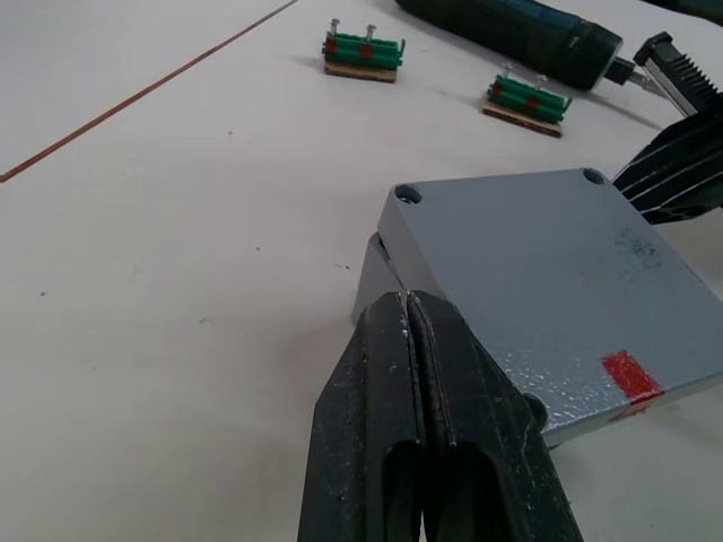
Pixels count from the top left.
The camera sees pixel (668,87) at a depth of 0.187 meters.
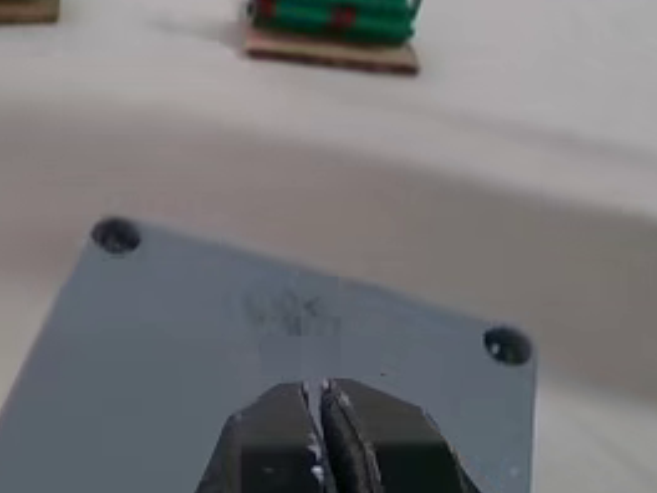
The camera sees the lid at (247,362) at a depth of 0.138 meters.
